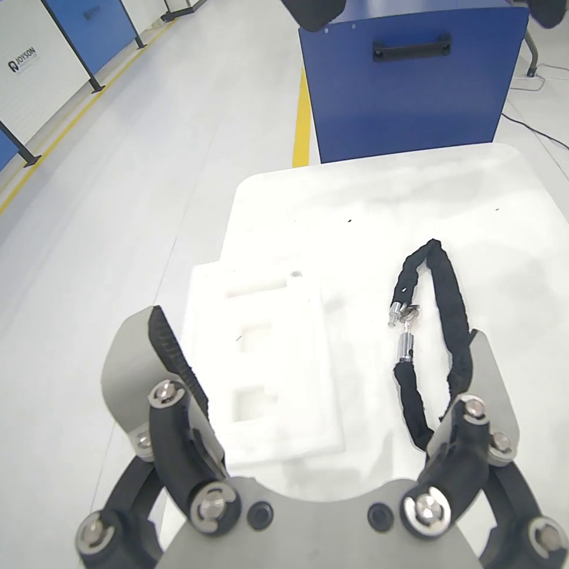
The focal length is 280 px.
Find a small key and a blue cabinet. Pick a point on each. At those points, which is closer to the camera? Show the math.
Small key: pixel (407, 313), depth ≈ 39.5 cm
Blue cabinet: pixel (410, 77), depth ≈ 52.7 cm
Compare the depths: 39.5 < 52.7
Closer to the camera: small key
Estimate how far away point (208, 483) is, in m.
0.068
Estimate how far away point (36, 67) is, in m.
2.319
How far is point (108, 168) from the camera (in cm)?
201.0
